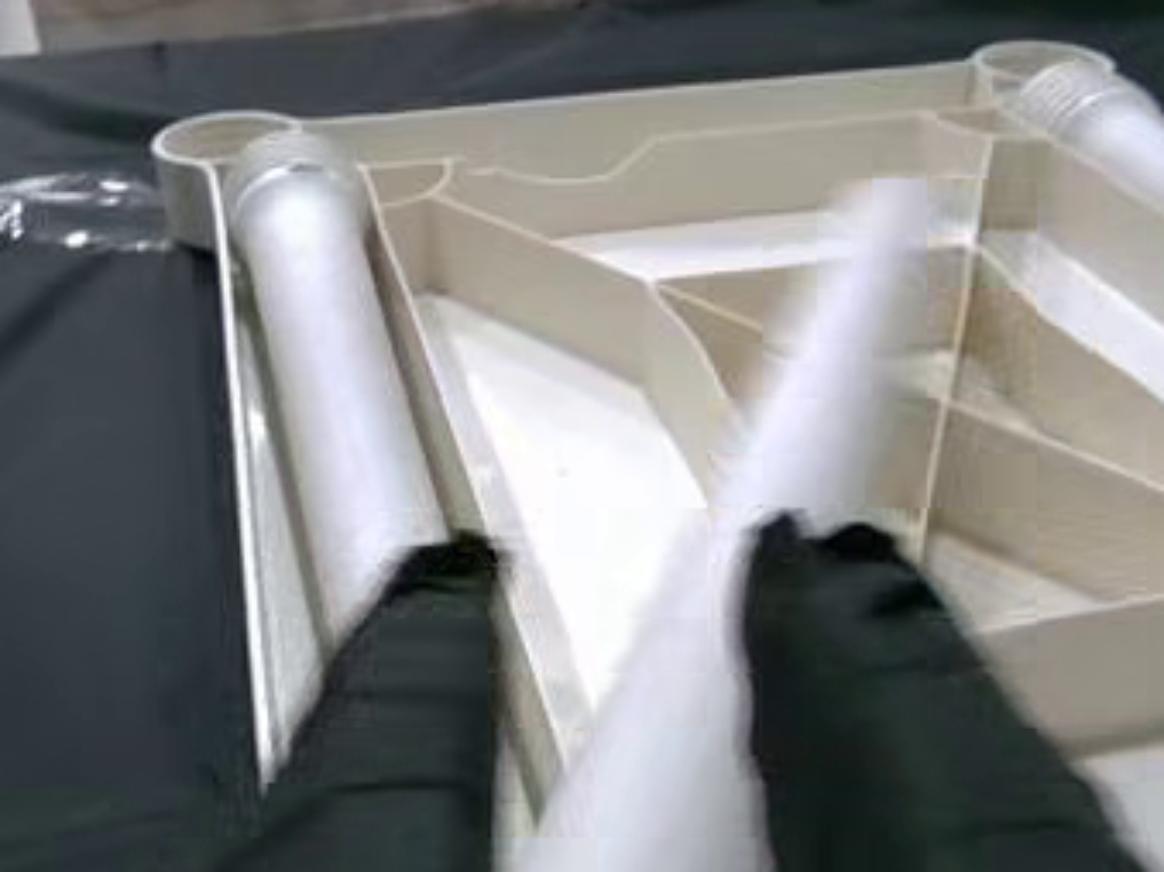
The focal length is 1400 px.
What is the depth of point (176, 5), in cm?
115.5
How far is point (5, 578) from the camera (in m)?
0.354
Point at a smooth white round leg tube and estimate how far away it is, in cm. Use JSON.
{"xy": [300, 211], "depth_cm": 43.8}
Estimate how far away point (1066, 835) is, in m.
0.068
